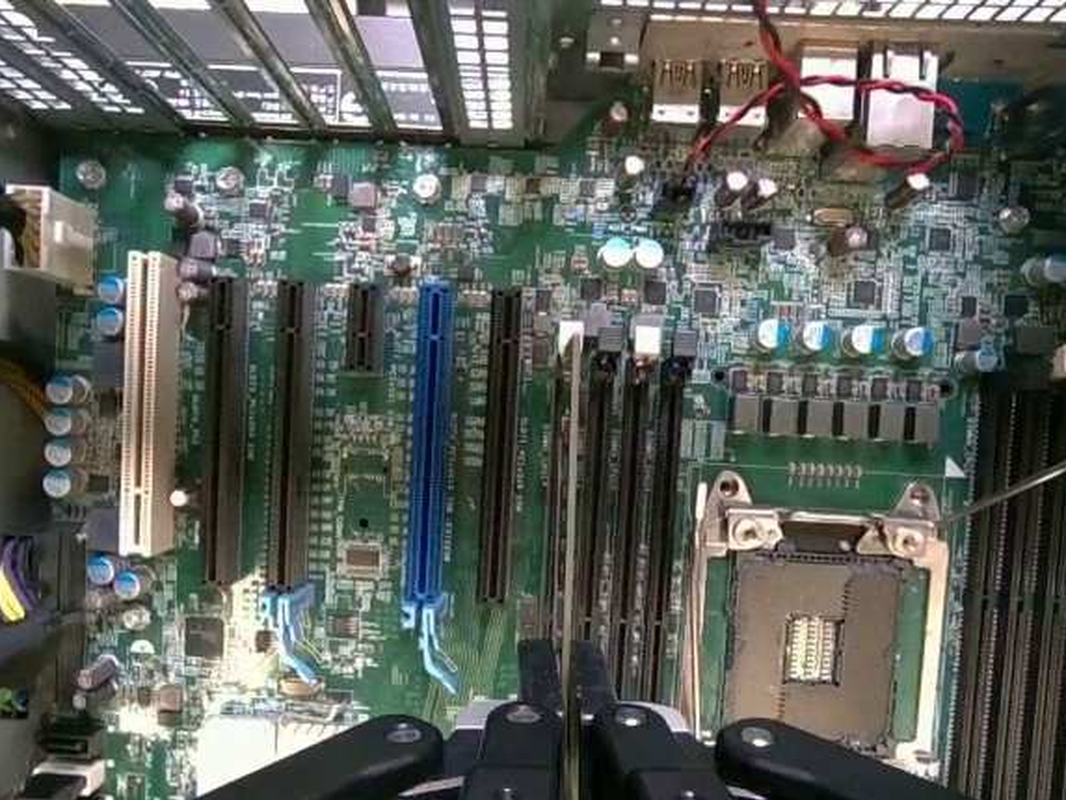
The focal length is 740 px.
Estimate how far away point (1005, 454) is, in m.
0.209
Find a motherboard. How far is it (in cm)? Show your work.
Location: (454, 404)
Opposite edges: (45, 484), (975, 430)
Apparent span = sqrt((975 - 45)^2 + (484 - 430)^2) = 932 px
Real span: about 27.0 cm
Distance = focal length * real span / apparent span = 740 * 27.0 / 932 = 21.4 cm
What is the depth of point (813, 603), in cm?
21.3
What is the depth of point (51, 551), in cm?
20.1
